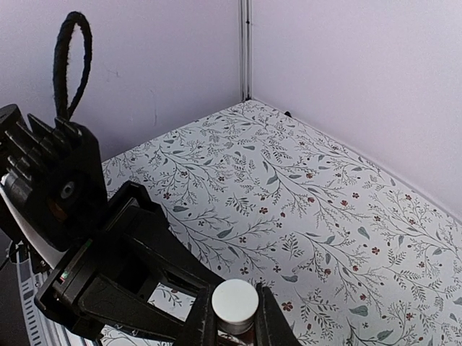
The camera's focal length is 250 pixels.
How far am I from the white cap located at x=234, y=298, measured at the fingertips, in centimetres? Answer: around 2.3 cm
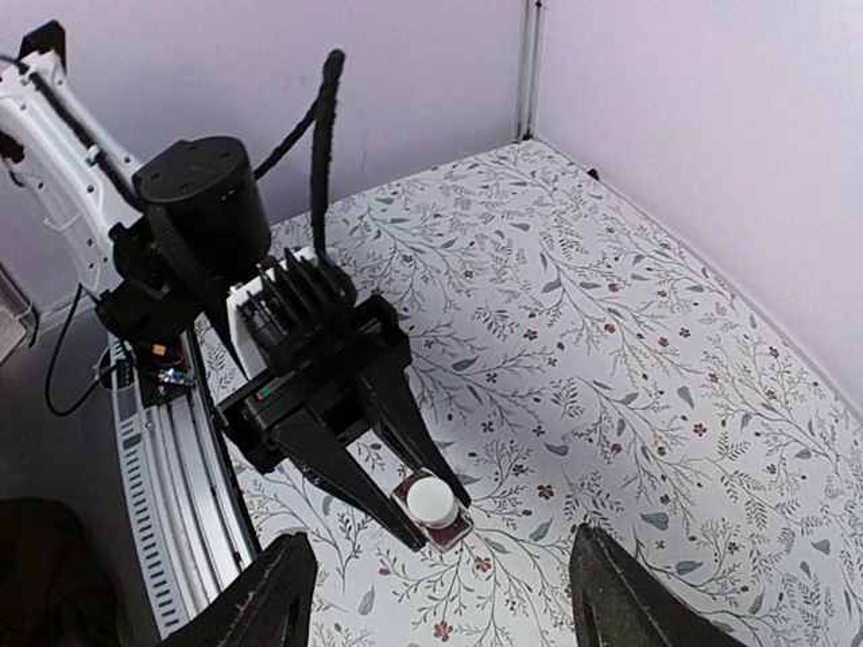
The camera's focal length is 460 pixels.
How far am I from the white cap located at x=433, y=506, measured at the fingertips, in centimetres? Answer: around 7.7 cm
